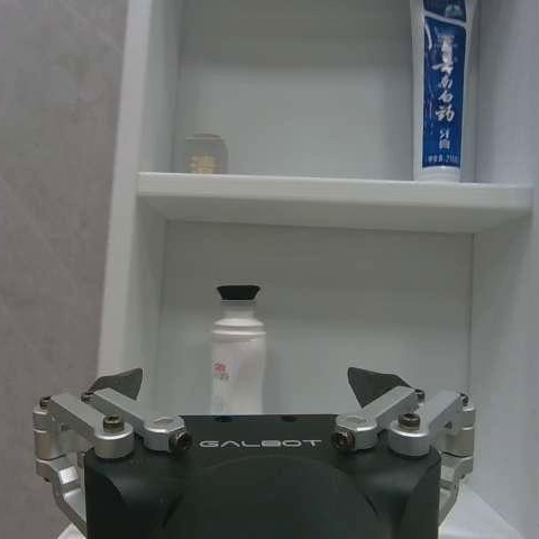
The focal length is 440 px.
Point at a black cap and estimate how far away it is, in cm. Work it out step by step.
Position in the image: (238, 292)
Endpoints: (219, 293), (257, 293)
Apparent size = 257 - 219 = 38 px
Physical size ≈ 2.9 cm
Depth = focal length * physical size / apparent size = 440 * 2.9 / 38 = 33.6 cm
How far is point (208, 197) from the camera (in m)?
0.310
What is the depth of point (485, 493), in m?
0.322
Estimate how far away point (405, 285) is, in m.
0.380
